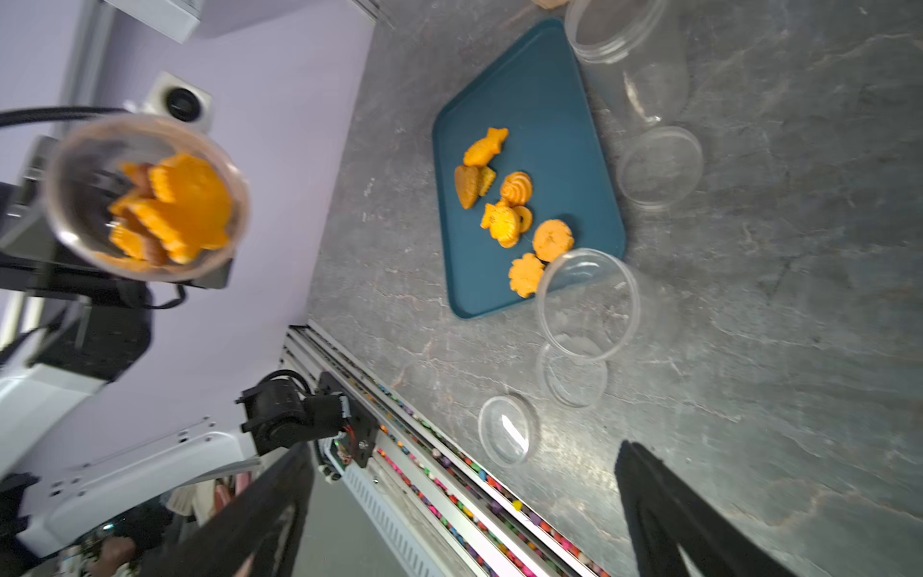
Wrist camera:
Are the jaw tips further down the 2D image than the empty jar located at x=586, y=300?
yes
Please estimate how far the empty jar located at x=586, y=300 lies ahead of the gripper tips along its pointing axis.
8.3 in
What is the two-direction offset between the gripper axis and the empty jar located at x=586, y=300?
4.6 in to the right, then 2.6 in down
